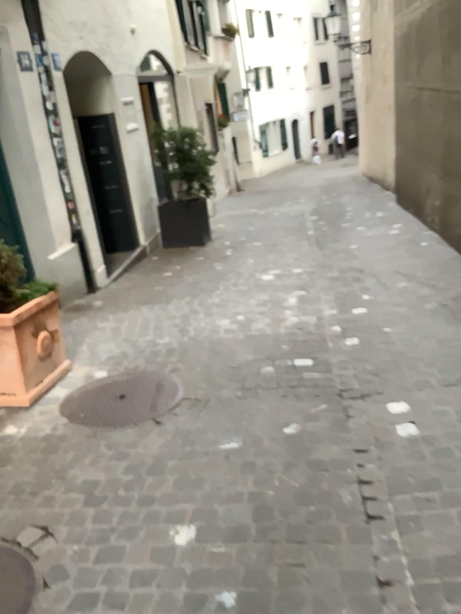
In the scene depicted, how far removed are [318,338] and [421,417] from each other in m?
1.31

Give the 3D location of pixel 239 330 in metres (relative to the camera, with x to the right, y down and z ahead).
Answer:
(0.06, 0.17, 4.46)

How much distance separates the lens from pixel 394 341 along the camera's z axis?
152 inches

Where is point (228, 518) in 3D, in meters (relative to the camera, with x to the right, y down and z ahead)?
(-0.01, 0.80, 2.31)

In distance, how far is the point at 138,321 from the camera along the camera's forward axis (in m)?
4.85

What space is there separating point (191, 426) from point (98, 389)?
80 cm

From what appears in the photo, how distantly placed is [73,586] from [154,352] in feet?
7.25

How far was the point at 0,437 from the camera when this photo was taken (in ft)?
10.4

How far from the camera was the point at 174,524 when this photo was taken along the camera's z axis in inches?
90.9

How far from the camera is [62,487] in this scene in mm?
2637

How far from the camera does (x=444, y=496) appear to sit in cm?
230

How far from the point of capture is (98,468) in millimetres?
2759

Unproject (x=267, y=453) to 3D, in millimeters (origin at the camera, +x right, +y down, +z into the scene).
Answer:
(165, 659, 2728)

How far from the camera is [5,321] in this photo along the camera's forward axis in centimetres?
340

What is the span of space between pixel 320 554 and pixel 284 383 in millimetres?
1452

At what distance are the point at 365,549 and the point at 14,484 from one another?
1.55m

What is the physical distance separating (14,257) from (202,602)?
2.50 metres

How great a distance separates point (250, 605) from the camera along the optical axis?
74.2 inches
